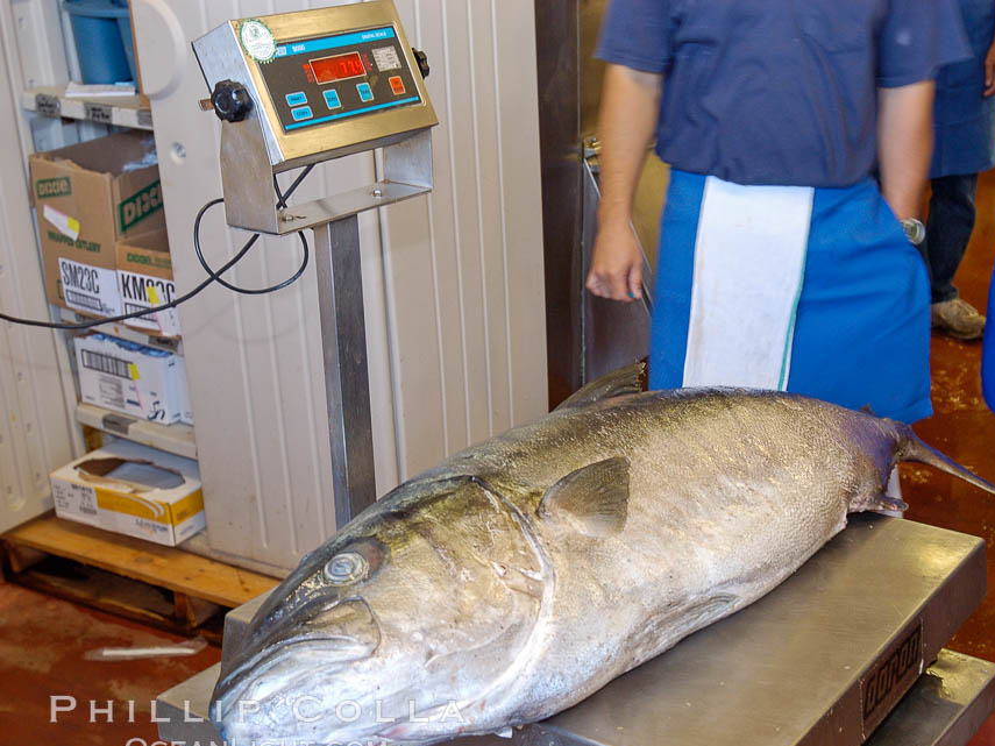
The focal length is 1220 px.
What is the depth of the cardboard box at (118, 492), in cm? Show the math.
Edges: (50, 476), (205, 516)
Actual size: about 41.8 cm
Apparent size = sqrt((205 - 50)^2 + (516 - 476)^2) = 160 px
Distance = focal length * actual size / apparent size = 1220 * 41.8 / 160 = 318.7 cm
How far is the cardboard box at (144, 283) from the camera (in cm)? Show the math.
Edges: (150, 230), (168, 338)
Actual size: about 27.1 cm
Apparent size = sqrt((168 - 150)^2 + (338 - 230)^2) = 109 px
Distance = focal length * actual size / apparent size = 1220 * 27.1 / 109 = 303.3 cm
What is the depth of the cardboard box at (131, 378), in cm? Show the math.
Edges: (77, 366), (188, 394)
Actual size: about 30.5 cm
Apparent size = sqrt((188 - 77)^2 + (394 - 366)^2) = 114 px
Distance = focal length * actual size / apparent size = 1220 * 30.5 / 114 = 326.4 cm
